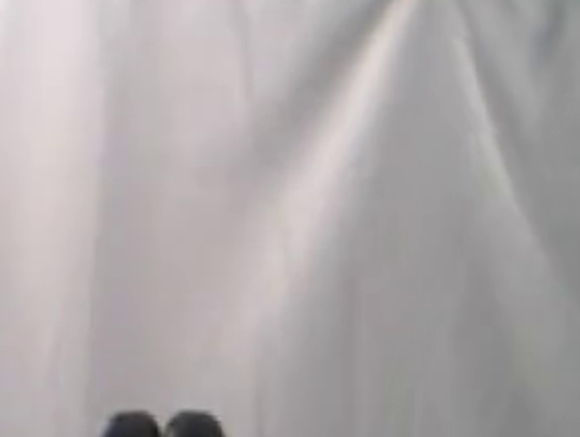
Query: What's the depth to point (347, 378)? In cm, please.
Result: 80.8 centimeters
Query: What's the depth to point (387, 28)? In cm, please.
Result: 87.8 centimeters
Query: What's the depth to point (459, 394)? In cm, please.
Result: 83.1 centimeters
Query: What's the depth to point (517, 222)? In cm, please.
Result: 87.0 centimeters
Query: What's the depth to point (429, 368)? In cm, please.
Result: 83.0 centimeters
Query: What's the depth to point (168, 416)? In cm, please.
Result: 77.8 centimeters
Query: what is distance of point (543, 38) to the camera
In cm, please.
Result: 92.2 centimeters
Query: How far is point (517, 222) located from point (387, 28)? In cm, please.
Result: 19.9 centimeters
